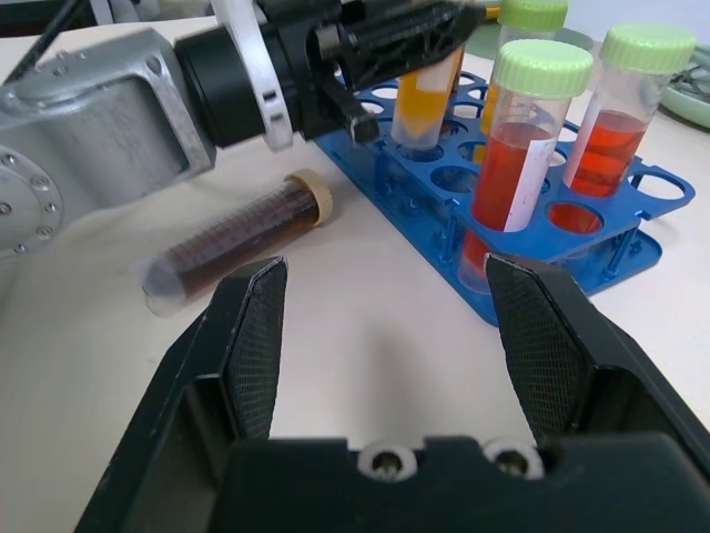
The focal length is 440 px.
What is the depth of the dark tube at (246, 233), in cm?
24.2
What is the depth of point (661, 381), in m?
0.062
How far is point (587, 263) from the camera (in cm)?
23.5
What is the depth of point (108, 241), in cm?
25.6
